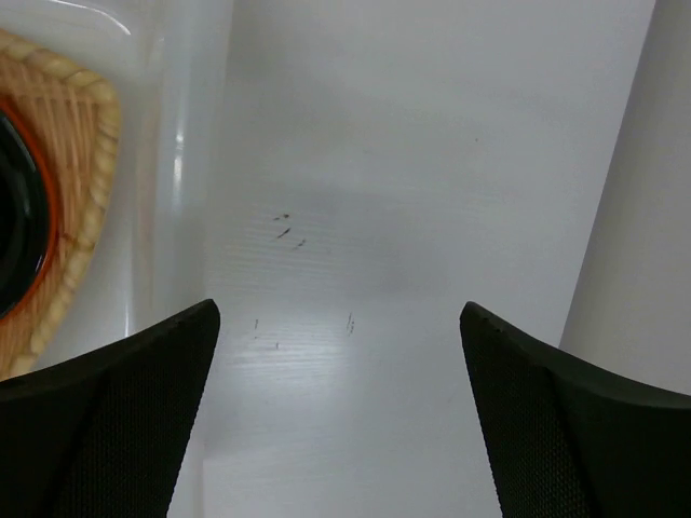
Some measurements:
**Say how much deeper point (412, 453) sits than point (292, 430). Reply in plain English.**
How much farther point (412, 453) is than point (292, 430) from the camera: 0.056m.

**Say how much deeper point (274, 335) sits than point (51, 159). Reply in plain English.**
How much farther point (274, 335) is than point (51, 159) from the camera: 0.104m.

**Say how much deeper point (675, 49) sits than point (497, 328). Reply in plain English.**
How much farther point (675, 49) is than point (497, 328) from the camera: 0.244m.

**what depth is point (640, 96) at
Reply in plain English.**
Along the camera's viewing axis, point (640, 96) is 0.382m out.

